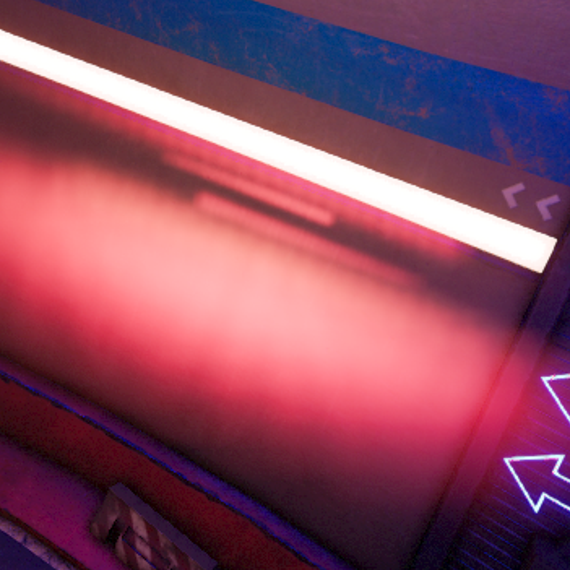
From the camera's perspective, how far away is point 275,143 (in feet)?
34.0

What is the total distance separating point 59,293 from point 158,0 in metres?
6.73

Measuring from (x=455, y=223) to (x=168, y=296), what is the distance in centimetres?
607

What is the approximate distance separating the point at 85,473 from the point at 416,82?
1041 cm

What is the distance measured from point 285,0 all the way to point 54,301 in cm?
829

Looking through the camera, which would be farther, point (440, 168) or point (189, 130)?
point (189, 130)

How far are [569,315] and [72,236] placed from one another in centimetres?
985

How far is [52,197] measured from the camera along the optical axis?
37.5ft

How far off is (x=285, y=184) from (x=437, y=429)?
5.29 m

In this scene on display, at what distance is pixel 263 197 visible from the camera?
406 inches

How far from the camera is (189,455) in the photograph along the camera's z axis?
1169 cm

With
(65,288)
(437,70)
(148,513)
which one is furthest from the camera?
(65,288)

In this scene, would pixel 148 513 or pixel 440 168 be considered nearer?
pixel 440 168

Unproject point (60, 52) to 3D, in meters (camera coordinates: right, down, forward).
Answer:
(-4.83, -5.01, 10.46)

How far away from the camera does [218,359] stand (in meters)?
11.2

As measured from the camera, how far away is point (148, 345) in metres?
11.6

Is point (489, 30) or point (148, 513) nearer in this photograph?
point (489, 30)

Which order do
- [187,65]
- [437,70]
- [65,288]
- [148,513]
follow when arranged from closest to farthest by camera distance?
[437,70] < [187,65] < [148,513] < [65,288]

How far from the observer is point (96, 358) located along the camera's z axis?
11951 millimetres

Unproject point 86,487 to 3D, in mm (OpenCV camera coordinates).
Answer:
(-4216, 4189, 11663)

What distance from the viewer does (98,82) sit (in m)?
11.0

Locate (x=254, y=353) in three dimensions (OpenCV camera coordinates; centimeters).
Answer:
(-65, 131, 1091)

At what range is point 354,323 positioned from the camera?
10.2 meters
